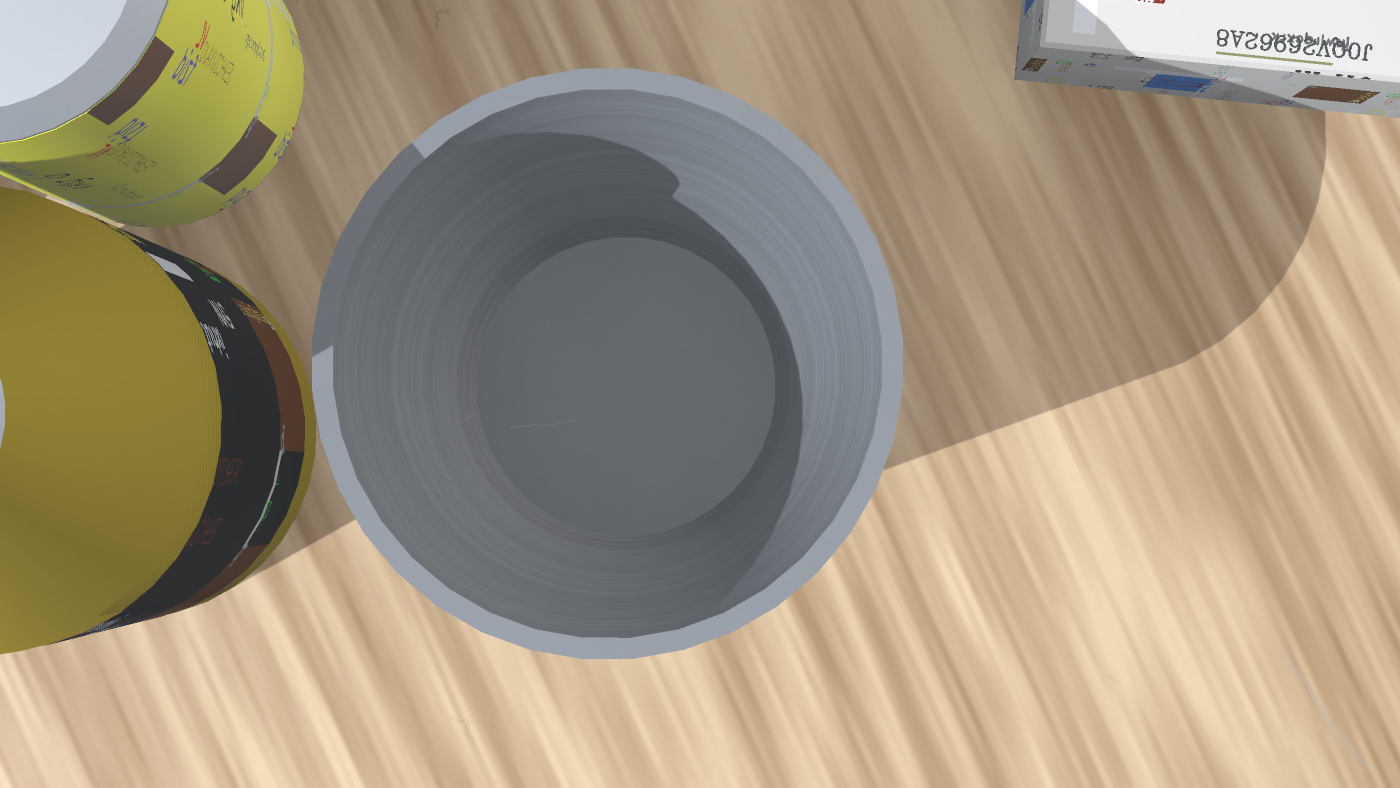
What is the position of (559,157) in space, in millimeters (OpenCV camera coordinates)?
(-22, -37, 447)

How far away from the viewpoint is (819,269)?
442 millimetres

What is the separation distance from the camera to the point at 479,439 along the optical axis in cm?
50.4

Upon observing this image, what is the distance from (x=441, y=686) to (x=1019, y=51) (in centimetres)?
15.2

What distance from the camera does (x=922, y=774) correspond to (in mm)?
512

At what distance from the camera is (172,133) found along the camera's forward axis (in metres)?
0.431

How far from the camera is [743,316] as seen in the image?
0.510 m

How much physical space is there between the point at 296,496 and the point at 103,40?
138 mm

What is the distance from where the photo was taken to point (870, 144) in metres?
0.515

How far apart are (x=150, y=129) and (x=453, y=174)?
4.4 cm

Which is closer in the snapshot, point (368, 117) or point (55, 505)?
point (55, 505)

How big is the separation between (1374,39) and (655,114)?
13.0cm

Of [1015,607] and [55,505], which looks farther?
[1015,607]

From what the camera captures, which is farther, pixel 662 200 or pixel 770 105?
pixel 770 105

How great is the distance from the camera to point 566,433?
51.0 cm

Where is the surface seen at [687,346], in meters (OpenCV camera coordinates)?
(-0.002, -0.008, 0.510)

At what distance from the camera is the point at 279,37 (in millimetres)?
482
